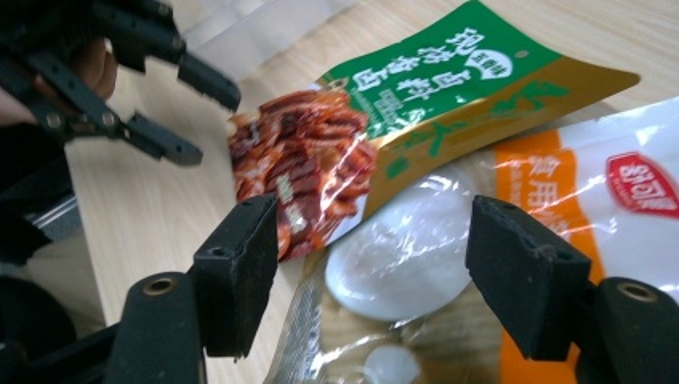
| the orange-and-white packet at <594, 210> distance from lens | 0.15m |
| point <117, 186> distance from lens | 0.29m |
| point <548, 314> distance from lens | 0.07m |
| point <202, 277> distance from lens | 0.07m |
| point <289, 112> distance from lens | 0.26m |
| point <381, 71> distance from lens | 0.26m |
